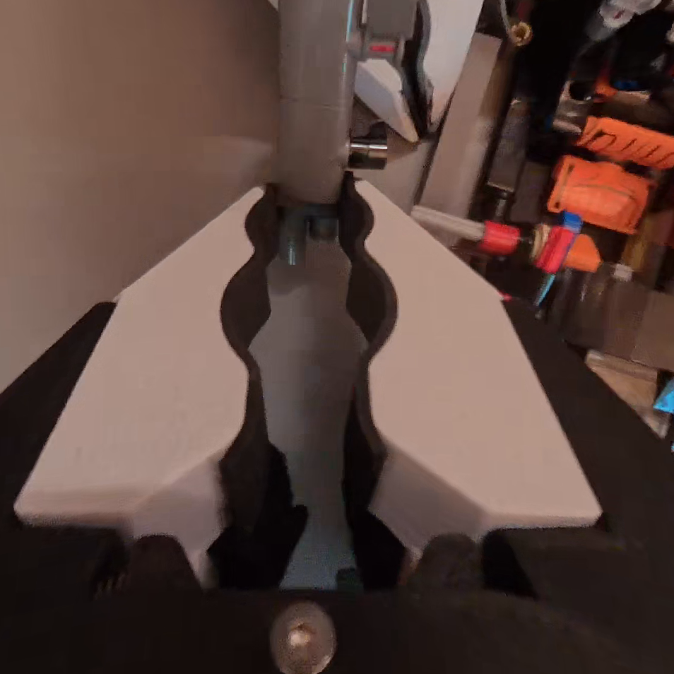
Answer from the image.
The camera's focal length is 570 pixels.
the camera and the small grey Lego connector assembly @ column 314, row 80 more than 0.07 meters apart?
Yes
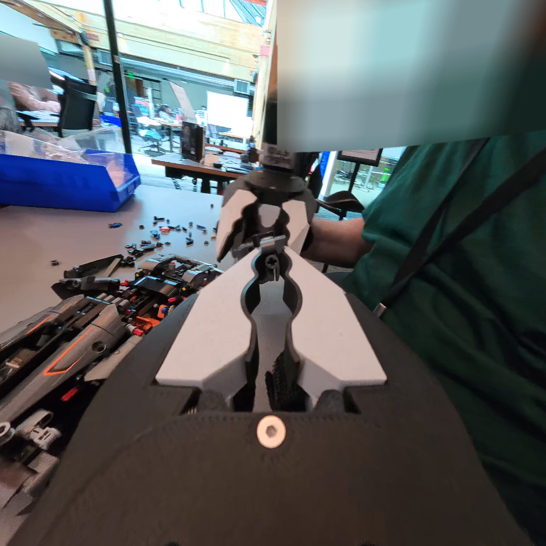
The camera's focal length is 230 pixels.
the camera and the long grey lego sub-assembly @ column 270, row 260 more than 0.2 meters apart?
No
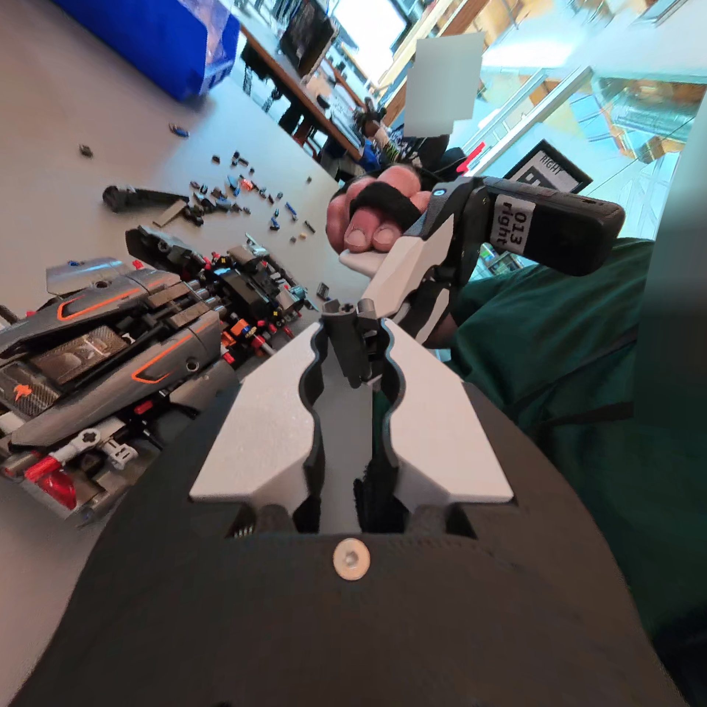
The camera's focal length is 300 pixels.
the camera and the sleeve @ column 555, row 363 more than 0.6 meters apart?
No
